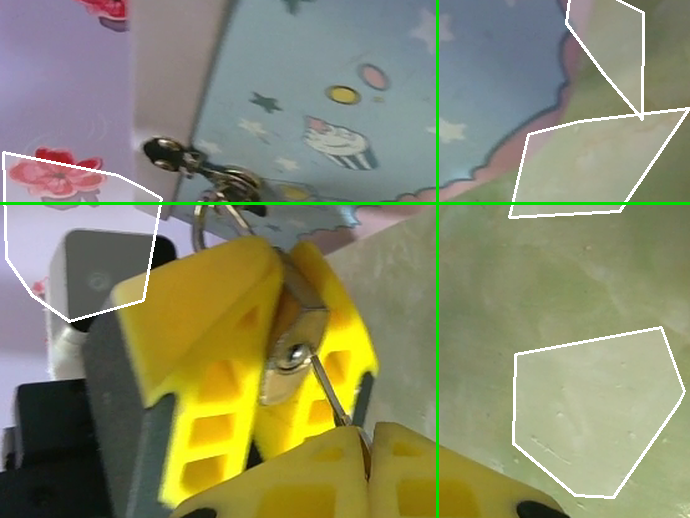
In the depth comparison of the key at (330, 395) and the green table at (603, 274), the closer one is the key.
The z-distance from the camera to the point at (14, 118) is 67.3 centimetres.
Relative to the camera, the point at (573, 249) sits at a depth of 14.6 centimetres.
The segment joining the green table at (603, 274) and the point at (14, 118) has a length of 77.9 centimetres.
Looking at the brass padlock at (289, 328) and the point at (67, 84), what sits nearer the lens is the brass padlock at (289, 328).
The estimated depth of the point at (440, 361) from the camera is 21.4 centimetres.
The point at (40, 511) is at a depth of 12.0 centimetres.
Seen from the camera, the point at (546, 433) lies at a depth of 15.9 centimetres.
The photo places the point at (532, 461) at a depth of 16.4 centimetres.
